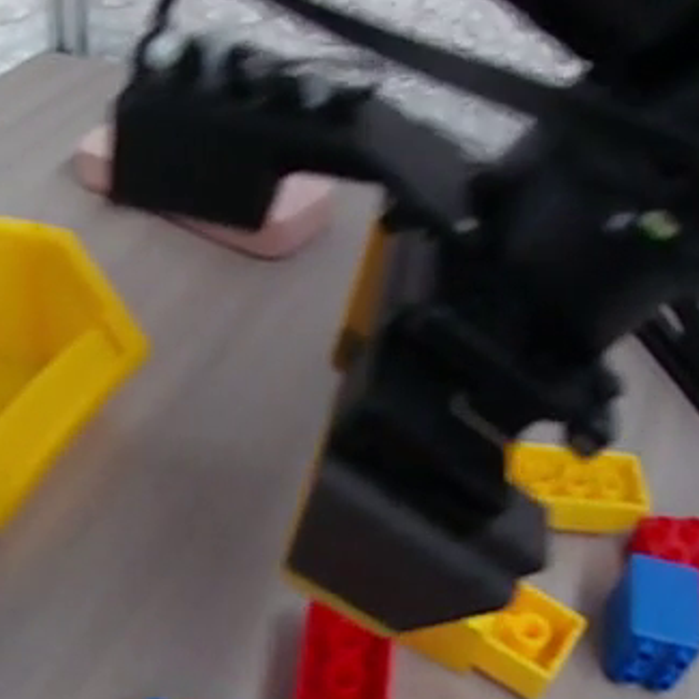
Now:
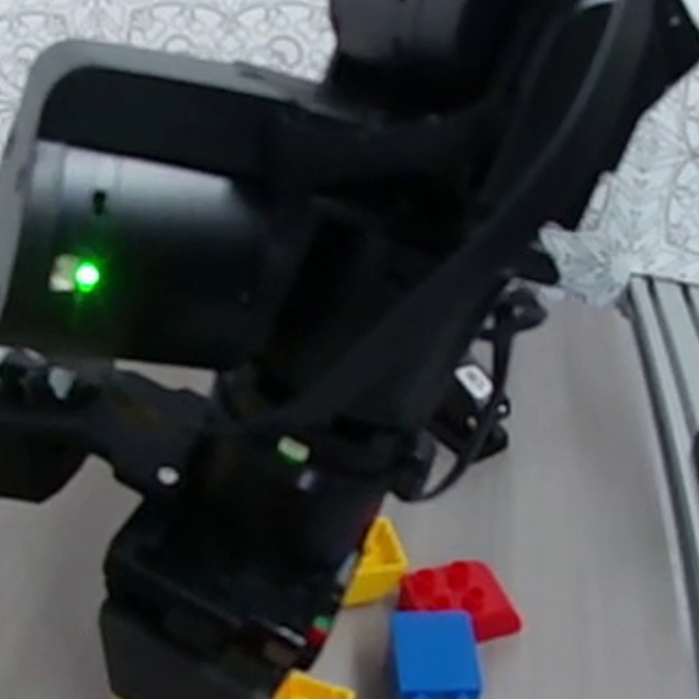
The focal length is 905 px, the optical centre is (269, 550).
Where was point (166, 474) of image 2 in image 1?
moved
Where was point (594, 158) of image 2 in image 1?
moved
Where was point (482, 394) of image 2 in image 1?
out of view
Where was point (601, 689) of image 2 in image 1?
out of view
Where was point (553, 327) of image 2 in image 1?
out of view
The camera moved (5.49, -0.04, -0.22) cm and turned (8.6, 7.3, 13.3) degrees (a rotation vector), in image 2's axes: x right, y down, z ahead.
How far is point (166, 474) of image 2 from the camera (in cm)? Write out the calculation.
In image 1: it moved, so can't triangulate
Depth by eye ≈ 26.1 cm
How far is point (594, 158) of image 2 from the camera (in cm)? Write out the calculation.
In image 1: it moved, so can't triangulate
Depth by eye ≈ 16.3 cm
